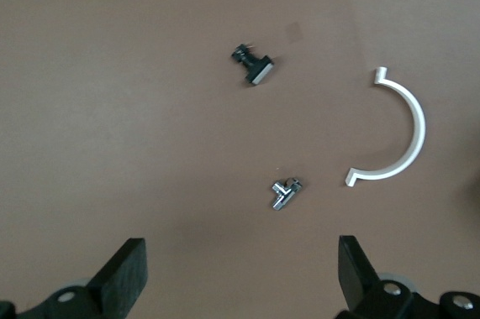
(1) Is the curved strip within a radius of 60 cm around the gripper fingertips? Answer in JSON.
Solution: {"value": true}
